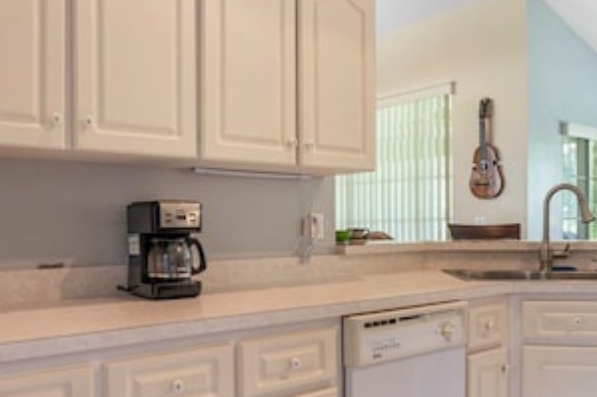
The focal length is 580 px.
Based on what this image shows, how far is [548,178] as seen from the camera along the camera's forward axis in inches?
212

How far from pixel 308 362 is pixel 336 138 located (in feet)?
3.11

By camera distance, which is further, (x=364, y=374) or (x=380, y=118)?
(x=380, y=118)

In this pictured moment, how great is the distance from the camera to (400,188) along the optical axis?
6.17m

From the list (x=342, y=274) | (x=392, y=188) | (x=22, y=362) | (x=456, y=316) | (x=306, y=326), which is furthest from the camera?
(x=392, y=188)

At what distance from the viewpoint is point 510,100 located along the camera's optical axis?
17.4ft

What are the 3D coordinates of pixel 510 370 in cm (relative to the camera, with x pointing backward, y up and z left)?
(-244, -70, -84)

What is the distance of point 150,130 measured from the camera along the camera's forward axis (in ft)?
5.81

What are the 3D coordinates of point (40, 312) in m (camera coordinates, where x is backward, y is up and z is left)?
(-1.53, -0.32, 0.72)

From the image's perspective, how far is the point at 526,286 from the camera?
7.95 feet

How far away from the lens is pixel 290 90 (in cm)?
217

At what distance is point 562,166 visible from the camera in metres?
5.67

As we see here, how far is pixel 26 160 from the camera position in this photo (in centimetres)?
177

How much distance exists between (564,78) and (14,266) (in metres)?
5.36

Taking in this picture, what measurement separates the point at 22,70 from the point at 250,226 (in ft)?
3.64

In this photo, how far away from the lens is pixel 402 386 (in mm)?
1952

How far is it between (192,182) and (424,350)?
1021 mm

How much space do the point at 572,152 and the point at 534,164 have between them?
3.82 feet

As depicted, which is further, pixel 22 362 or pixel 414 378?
pixel 414 378

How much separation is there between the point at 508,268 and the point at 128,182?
198 centimetres

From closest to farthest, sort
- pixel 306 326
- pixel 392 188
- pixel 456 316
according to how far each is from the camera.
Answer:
1. pixel 306 326
2. pixel 456 316
3. pixel 392 188

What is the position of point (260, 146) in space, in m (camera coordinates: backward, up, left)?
(-2.07, 0.18, 0.14)

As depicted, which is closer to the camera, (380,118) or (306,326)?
(306,326)
